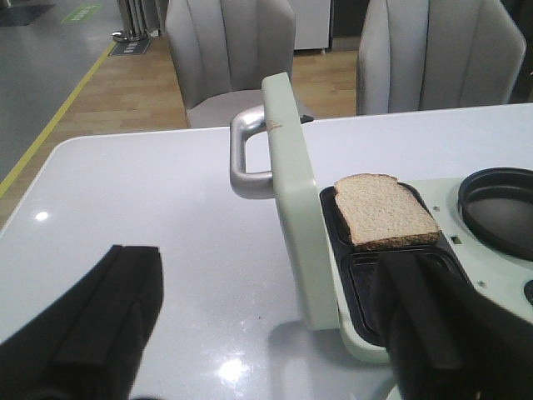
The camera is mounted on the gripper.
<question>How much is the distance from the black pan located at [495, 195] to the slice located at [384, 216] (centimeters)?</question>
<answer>around 16.9 cm</answer>
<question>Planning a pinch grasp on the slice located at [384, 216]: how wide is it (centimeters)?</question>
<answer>around 10.2 cm</answer>
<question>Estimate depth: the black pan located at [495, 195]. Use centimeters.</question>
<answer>around 55.7 cm</answer>
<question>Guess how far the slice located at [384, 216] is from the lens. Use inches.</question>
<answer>around 20.2 in</answer>
